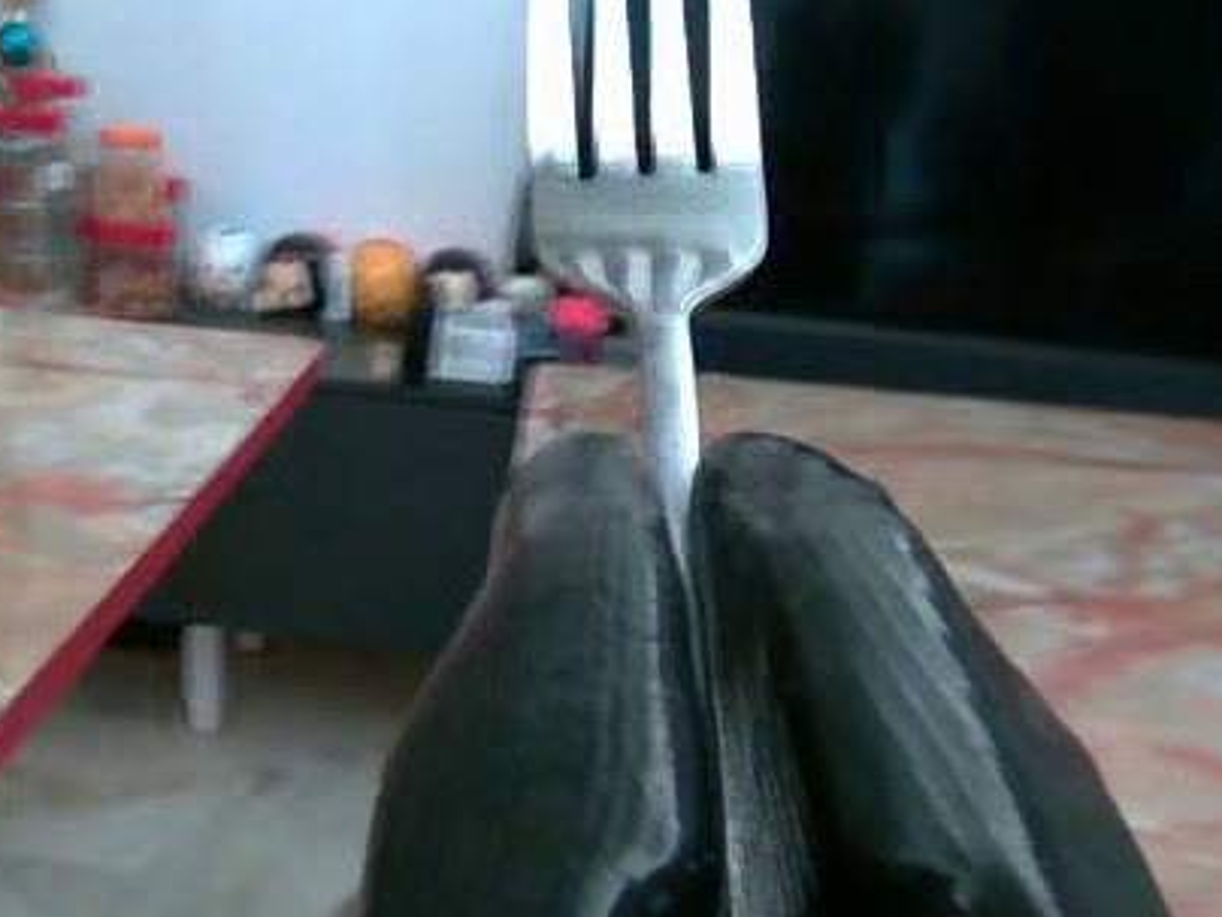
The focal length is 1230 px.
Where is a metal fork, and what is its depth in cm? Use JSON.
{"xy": [657, 237], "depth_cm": 12.0}
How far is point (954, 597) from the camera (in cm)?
7.3
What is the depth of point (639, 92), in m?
0.124
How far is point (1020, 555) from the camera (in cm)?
61.7
